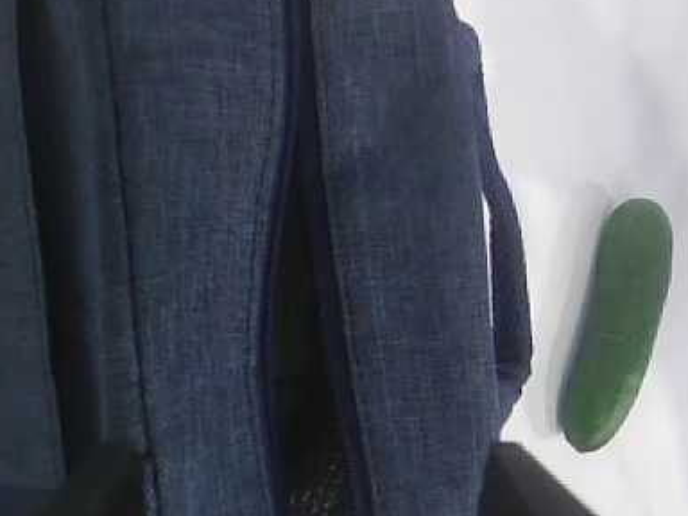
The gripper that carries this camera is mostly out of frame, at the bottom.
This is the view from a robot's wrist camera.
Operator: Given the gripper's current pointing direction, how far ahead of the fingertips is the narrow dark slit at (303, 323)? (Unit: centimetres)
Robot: 10.9
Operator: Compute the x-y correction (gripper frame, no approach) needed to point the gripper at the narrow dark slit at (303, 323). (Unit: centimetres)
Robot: left: 0.2 and down: 2.2
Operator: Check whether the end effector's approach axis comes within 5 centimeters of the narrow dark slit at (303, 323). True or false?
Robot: True.
